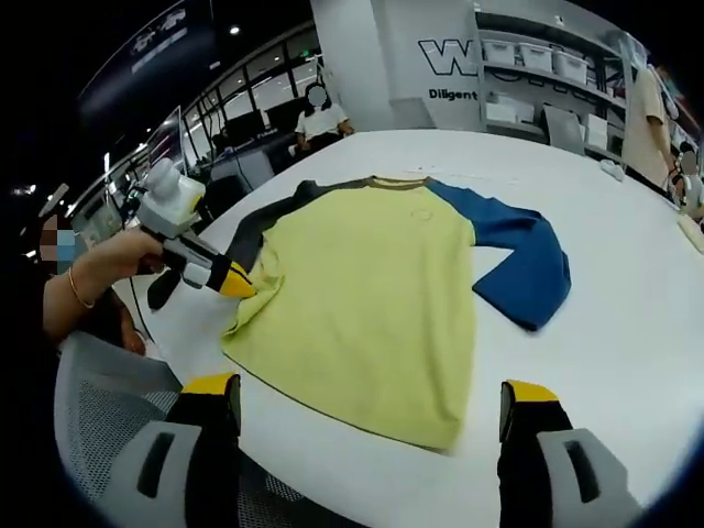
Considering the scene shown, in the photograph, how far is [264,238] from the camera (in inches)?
14.39

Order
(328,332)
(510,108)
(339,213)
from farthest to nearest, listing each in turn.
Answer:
(510,108) → (339,213) → (328,332)

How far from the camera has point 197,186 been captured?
20.0cm

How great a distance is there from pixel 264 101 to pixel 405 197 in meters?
4.33

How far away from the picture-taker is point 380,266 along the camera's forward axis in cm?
27.6

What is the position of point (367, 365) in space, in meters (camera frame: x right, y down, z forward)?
(0.003, 0.078, 0.190)

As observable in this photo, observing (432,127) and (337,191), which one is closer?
(337,191)

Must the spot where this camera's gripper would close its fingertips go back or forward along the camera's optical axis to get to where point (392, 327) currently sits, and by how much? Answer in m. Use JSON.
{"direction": "forward", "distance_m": 0.086}

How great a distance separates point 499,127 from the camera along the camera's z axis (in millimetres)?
1477

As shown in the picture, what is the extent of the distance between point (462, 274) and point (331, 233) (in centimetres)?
19.9

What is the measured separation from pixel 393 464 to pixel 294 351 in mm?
139

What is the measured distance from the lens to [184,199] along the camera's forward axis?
18.7 centimetres

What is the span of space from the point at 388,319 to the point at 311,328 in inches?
3.09

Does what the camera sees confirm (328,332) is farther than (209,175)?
No

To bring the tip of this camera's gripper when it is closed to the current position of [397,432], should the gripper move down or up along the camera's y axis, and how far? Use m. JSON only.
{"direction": "down", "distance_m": 0.062}

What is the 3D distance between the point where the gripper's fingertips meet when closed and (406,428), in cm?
6.4

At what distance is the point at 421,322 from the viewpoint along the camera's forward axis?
0.21 m

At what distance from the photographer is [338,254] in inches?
12.09

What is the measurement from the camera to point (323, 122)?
6.027ft

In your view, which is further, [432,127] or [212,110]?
[212,110]

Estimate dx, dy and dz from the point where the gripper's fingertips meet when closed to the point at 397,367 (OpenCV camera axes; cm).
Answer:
(1.6, 2.3, 5.6)

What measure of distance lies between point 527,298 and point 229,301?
0.37 metres

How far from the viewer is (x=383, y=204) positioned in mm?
382

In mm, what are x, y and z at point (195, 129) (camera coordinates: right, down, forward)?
(-4142, -3571, 3661)

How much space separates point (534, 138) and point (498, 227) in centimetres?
211.3

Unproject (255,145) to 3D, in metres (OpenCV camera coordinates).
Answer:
(-1.112, -1.322, 1.908)

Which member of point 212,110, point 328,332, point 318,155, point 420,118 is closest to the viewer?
point 328,332
